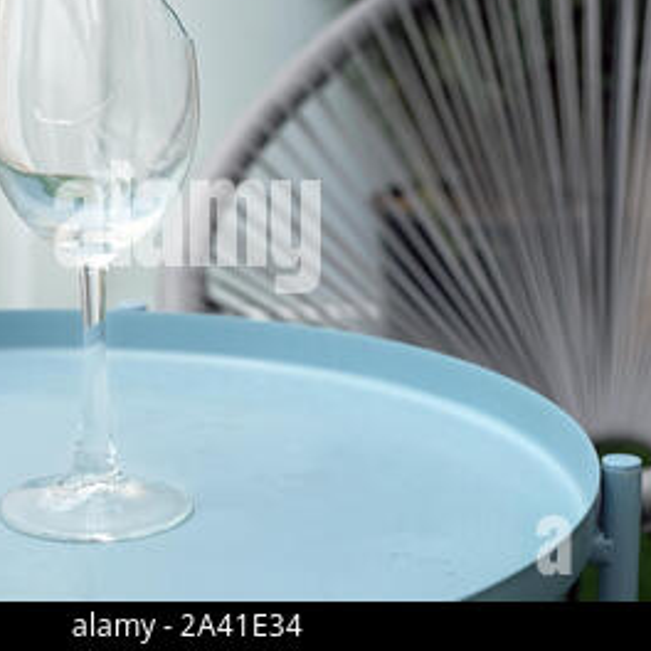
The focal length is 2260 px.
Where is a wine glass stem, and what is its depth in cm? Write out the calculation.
Position in the image: (94, 383)
Opposite edges: (92, 267), (97, 477)
Size in the image = √((97 - 92)² + (477 - 267)²) = 210 px
Actual size ≈ 7.7 cm
Depth = focal length · actual size / size in the image = 2260 · 7.7 / 210 = 82.9 cm
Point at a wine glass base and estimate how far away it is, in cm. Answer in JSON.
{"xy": [94, 509], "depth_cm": 81.3}
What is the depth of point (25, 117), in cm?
77.4
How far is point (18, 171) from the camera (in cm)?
77.8
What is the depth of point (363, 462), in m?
0.874
